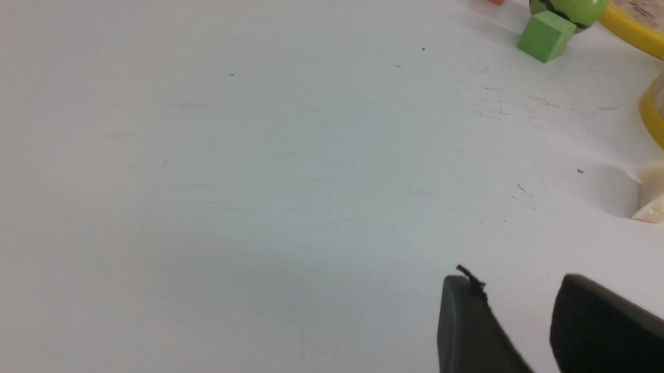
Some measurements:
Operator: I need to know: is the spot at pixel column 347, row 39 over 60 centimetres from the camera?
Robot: No.
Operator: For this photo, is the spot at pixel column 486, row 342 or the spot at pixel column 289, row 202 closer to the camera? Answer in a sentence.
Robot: Comparing how far the spot at pixel column 486, row 342 and the spot at pixel column 289, row 202 are from the camera, the nearer is the spot at pixel column 486, row 342.
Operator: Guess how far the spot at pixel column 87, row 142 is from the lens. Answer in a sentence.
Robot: The distance between the lens and the spot at pixel column 87, row 142 is 27 centimetres.
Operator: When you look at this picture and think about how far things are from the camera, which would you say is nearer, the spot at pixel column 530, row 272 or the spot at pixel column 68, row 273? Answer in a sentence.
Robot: Between the spot at pixel column 530, row 272 and the spot at pixel column 68, row 273, the one more in the foreground is the spot at pixel column 68, row 273.
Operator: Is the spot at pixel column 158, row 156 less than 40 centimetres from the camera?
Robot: Yes.
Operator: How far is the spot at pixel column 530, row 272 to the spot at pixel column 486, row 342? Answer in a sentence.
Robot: From the spot at pixel column 530, row 272 to the spot at pixel column 486, row 342 it is 21 centimetres.
